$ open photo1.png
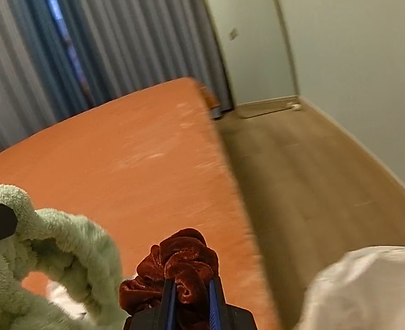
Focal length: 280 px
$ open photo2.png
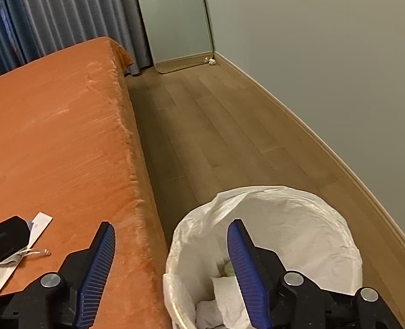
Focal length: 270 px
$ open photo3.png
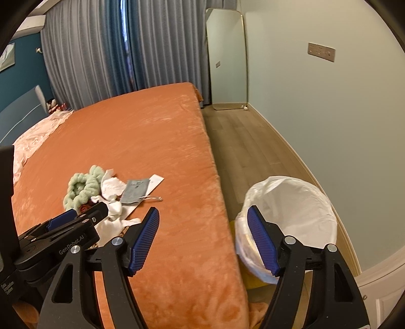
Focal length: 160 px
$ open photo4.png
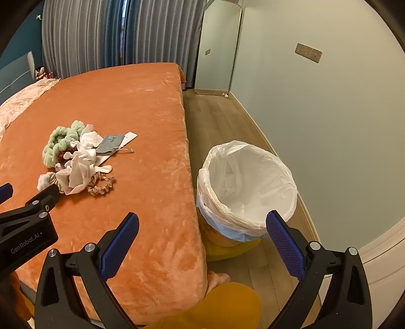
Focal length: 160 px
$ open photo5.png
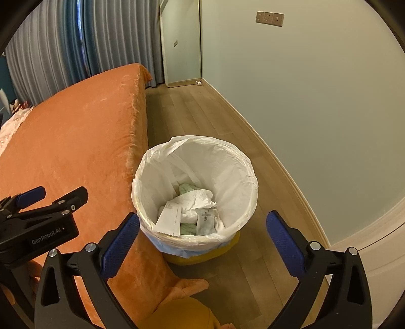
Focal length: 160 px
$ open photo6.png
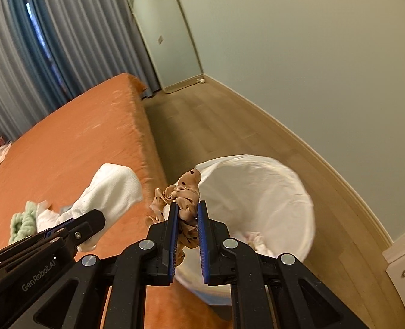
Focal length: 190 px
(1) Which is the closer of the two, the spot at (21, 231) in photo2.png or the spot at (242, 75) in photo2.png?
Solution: spot at (21, 231) in photo2.png
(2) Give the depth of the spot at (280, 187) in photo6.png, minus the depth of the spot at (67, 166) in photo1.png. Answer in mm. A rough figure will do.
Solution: -578
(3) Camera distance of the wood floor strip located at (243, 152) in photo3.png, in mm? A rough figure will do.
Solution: 1291
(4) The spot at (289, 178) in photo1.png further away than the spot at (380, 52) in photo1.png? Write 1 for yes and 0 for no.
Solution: 1
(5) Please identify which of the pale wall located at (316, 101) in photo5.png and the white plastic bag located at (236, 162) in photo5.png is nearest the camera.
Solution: white plastic bag
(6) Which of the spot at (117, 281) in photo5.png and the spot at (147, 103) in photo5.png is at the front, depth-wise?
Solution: spot at (117, 281) in photo5.png
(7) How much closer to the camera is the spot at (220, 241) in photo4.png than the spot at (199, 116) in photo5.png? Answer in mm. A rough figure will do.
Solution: 895
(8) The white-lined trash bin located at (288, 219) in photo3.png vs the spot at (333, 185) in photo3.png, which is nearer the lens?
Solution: white-lined trash bin located at (288, 219) in photo3.png
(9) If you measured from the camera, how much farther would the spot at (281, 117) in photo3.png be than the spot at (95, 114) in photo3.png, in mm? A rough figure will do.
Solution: 262
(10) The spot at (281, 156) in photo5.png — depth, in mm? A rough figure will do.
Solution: 930
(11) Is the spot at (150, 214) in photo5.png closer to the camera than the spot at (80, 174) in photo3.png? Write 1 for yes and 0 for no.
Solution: 1
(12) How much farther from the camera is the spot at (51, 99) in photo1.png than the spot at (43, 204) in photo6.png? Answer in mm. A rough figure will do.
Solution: 1462
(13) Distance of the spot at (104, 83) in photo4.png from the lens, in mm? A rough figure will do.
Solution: 787
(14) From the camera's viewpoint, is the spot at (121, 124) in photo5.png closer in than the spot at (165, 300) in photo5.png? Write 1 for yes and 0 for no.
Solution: 0
